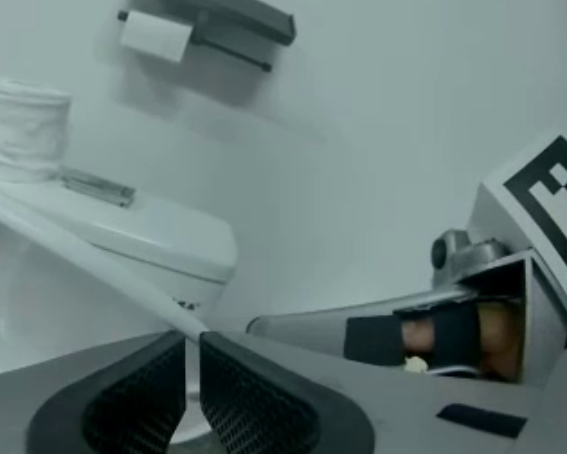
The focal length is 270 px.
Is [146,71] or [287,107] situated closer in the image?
[146,71]

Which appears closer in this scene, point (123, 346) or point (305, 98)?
point (123, 346)

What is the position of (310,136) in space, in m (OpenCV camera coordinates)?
(0.059, -0.179, 0.543)

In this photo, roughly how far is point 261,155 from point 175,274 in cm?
33.3

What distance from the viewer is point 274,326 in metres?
0.13

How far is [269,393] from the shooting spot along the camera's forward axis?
0.07 m

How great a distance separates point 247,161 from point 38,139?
14.87 inches

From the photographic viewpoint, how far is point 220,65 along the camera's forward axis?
1.410 ft

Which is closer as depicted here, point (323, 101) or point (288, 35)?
point (288, 35)

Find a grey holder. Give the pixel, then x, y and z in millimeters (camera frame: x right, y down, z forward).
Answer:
(207, 8), at (-86, -314, 310)

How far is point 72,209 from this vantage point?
0.21 metres

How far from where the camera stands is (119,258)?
0.770 ft

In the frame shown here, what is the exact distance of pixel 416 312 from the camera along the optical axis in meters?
0.10

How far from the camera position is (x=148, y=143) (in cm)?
44.1

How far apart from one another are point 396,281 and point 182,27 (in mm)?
814

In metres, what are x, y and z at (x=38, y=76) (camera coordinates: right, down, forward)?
(-0.423, -0.277, 0.311)

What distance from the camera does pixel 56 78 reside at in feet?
1.07

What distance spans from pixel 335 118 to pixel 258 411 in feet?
1.81
